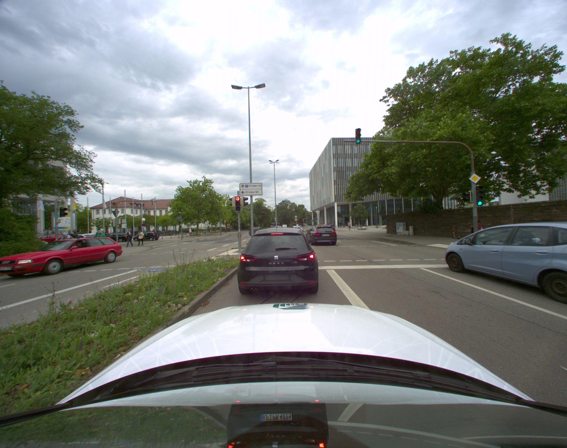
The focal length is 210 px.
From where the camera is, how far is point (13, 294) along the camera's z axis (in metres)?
5.71

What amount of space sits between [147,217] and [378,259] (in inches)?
2561

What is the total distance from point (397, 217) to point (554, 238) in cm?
2113

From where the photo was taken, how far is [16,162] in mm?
20639

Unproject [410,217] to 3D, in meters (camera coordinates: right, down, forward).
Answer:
(12.88, -0.57, 22.20)

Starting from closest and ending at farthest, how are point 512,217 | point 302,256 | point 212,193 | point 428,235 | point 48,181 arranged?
point 302,256 → point 512,217 → point 428,235 → point 48,181 → point 212,193

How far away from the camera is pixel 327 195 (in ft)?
240

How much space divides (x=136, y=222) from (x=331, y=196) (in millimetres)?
56257

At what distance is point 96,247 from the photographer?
10472mm

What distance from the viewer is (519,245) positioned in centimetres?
469

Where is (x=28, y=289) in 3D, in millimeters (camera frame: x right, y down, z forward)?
(-7516, 1914, 6164)

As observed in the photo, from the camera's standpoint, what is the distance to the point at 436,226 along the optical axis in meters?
18.9

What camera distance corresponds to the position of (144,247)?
76.2 feet

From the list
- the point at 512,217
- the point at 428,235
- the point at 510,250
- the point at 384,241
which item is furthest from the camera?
the point at 428,235

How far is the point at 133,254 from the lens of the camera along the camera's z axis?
15.4 metres

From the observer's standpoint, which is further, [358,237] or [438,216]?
[358,237]

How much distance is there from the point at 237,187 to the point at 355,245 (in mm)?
9790

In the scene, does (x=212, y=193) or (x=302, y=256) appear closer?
(x=302, y=256)

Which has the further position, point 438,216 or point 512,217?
point 438,216

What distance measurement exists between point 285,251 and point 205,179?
4661cm

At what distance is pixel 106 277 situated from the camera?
7151 millimetres

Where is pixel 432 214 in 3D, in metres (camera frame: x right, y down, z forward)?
(12.85, -0.71, 18.81)

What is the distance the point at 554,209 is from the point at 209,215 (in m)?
50.8
